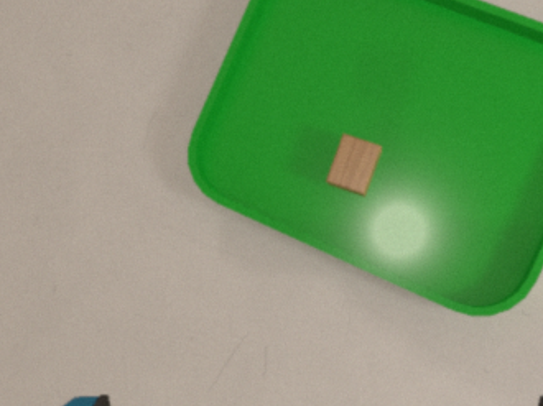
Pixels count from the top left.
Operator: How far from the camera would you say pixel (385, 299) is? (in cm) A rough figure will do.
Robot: Its depth is about 35 centimetres.
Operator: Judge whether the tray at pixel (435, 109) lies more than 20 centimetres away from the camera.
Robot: Yep.
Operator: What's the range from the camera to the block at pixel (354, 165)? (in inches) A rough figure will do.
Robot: It's about 14 inches away.
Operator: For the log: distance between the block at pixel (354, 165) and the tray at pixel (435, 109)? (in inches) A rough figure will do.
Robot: Approximately 3 inches.
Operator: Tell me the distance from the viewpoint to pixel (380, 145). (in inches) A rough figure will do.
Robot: Its depth is about 14 inches.
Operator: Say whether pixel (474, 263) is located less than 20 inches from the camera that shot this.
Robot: Yep.
